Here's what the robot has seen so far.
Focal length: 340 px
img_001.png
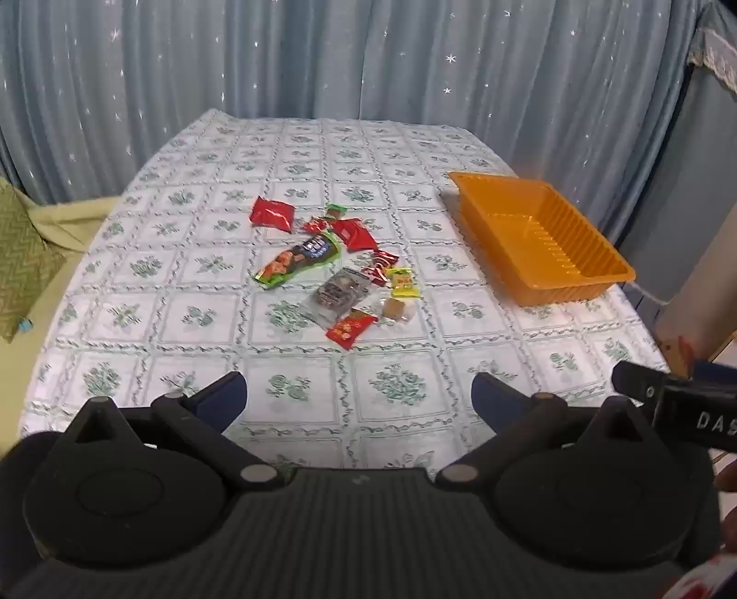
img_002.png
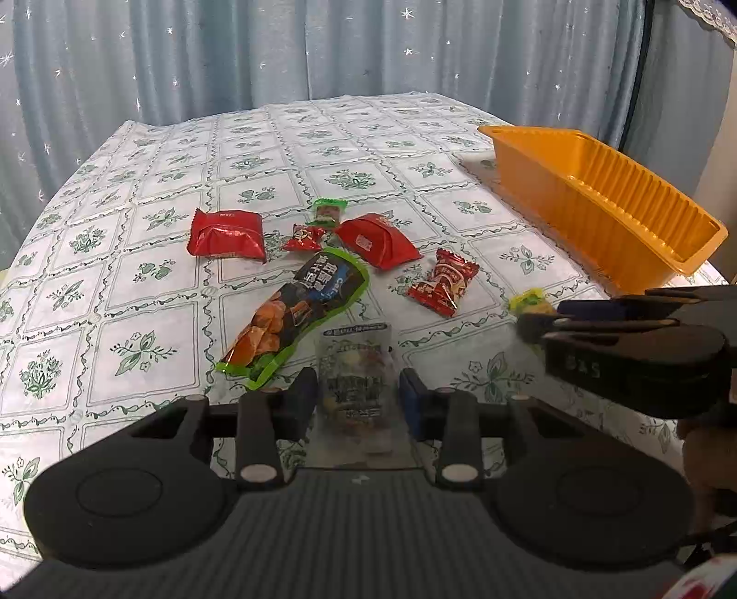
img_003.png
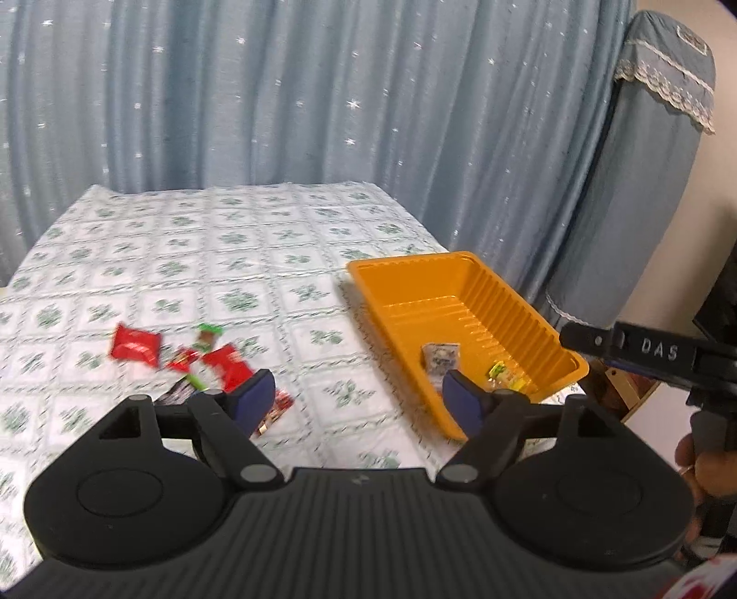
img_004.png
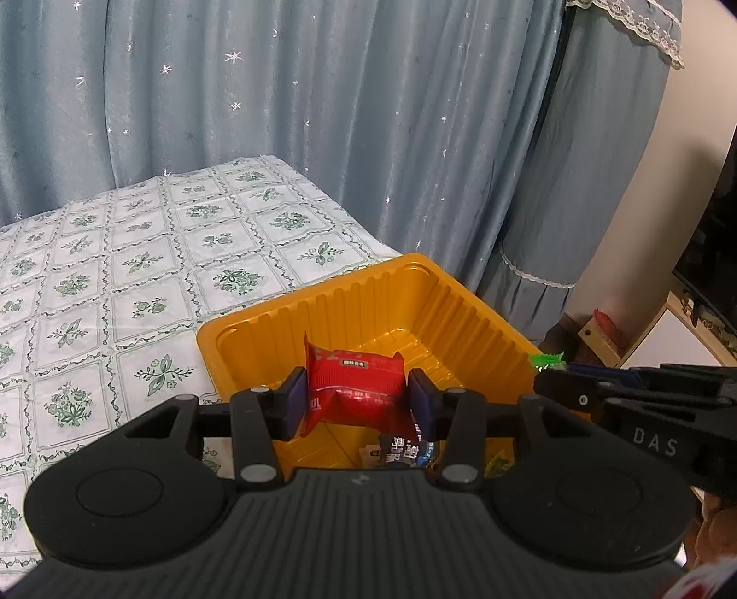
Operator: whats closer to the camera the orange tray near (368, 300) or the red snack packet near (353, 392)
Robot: red snack packet
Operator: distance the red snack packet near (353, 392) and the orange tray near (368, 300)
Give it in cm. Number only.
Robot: 16.2
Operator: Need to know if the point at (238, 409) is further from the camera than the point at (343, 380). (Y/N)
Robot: N
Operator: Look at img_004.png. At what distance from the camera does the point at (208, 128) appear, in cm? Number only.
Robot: 57.9
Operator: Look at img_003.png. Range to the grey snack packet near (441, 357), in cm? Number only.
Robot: 38.3
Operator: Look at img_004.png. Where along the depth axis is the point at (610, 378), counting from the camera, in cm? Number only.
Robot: 13.8
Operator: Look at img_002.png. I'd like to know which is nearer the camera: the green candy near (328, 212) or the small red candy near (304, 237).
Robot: small red candy
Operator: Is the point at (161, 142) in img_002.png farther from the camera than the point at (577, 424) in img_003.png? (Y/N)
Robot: Y
